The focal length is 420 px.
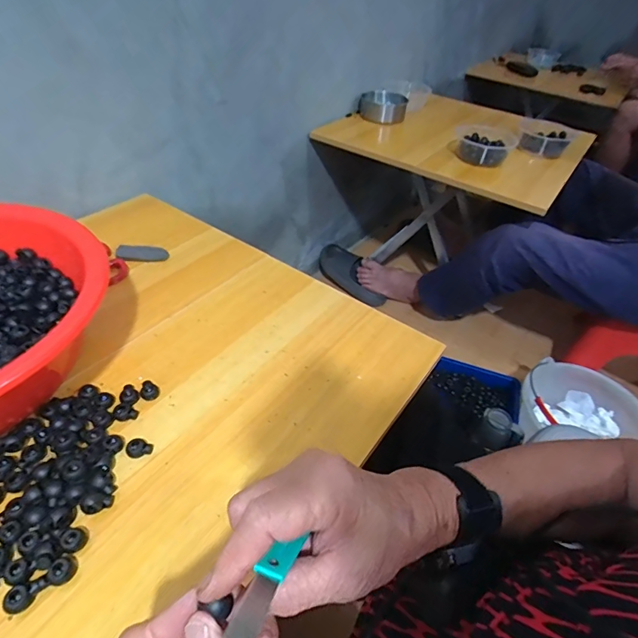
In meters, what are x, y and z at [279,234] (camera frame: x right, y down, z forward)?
(-0.110, -0.241, 1.201)

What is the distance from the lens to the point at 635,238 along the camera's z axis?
0.906 m

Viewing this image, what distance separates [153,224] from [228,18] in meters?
0.413

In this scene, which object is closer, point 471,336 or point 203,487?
point 203,487

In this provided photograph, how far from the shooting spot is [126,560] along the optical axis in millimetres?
344

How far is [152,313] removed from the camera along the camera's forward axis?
0.552 m

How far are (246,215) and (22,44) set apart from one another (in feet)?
1.793

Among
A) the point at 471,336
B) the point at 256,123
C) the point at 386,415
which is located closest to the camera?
the point at 386,415

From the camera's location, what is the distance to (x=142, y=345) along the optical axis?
0.509 m

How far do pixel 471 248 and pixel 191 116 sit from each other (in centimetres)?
67.3

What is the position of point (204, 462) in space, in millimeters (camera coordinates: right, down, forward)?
(-106, 133, 405)

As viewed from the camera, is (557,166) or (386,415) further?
(557,166)

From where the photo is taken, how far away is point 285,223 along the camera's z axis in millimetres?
1210

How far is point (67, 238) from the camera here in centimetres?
47.6

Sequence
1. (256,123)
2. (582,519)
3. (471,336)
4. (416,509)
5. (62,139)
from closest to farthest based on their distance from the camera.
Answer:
(416,509) → (582,519) → (62,139) → (256,123) → (471,336)

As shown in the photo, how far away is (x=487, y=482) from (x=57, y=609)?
32.2 cm

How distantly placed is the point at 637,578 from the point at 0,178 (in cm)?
78.0

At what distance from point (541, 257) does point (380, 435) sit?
68.1 cm

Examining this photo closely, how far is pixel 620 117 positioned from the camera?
5.295ft

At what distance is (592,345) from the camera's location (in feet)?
3.345

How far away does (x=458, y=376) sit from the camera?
111.1 centimetres

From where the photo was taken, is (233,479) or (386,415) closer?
(233,479)

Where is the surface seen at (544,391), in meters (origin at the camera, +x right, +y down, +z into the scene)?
(0.572, 0.184, 1.059)
